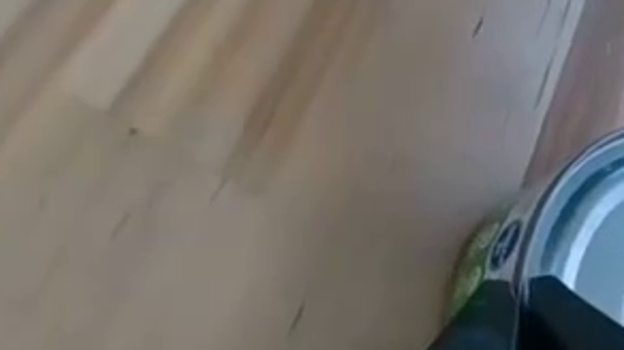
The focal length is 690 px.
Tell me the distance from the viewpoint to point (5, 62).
Approx. 4.8 inches
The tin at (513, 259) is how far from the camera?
Approx. 4.1 inches
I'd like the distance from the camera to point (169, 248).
Approx. 4.7 inches
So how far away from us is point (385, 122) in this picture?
Approx. 5.4 inches
